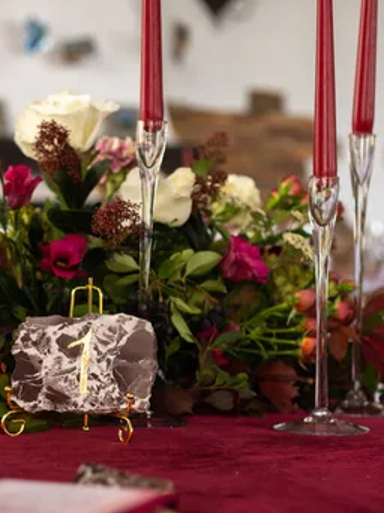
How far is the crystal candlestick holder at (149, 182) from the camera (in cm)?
96.2
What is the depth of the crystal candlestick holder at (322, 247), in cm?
91.7
